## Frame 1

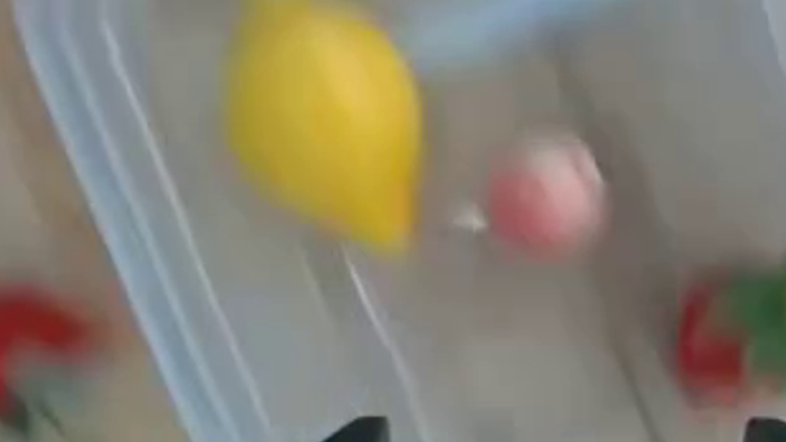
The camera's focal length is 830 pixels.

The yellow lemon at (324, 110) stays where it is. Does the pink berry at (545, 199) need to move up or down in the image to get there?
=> up
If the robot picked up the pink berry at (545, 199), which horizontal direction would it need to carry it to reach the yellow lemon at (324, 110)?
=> left
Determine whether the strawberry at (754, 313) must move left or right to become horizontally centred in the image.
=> left
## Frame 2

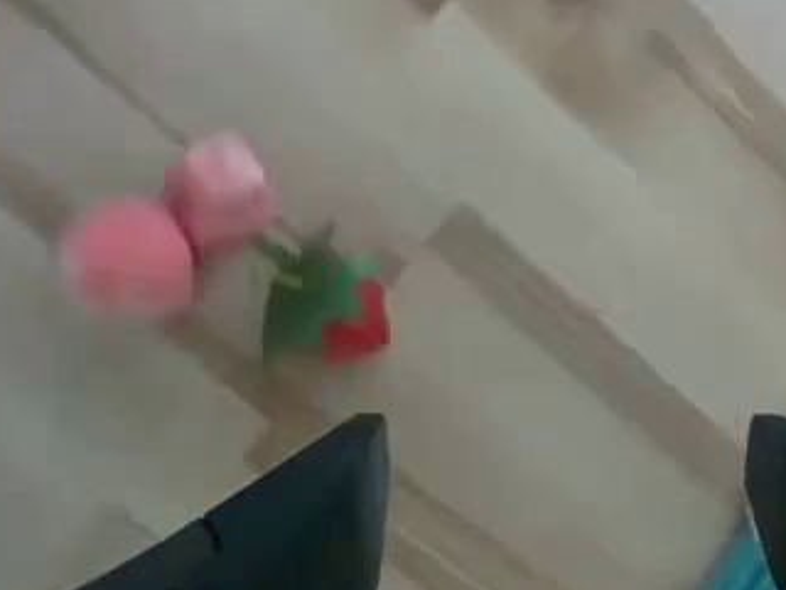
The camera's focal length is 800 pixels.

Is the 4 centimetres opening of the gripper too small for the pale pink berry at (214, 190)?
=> No
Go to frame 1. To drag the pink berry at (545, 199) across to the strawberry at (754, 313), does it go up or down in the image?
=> down
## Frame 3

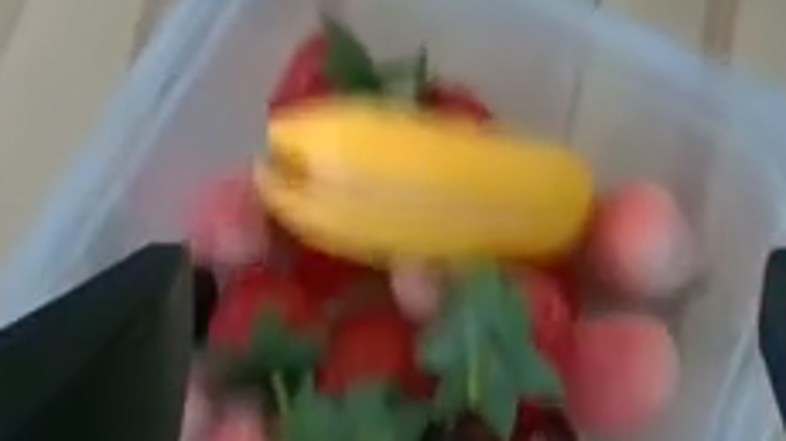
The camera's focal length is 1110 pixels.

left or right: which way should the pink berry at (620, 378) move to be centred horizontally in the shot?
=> left
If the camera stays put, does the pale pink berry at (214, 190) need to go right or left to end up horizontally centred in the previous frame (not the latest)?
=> right
